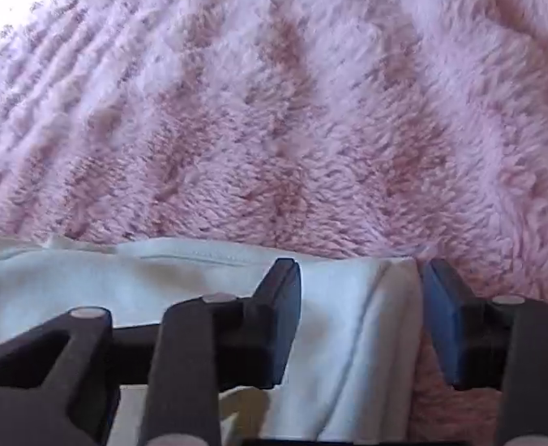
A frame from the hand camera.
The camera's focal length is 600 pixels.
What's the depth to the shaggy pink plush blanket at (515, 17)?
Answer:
10 in
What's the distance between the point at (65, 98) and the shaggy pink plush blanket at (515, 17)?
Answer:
15 in
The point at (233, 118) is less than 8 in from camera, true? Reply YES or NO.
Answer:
NO
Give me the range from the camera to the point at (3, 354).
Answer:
3 in
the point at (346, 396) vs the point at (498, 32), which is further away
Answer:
the point at (498, 32)
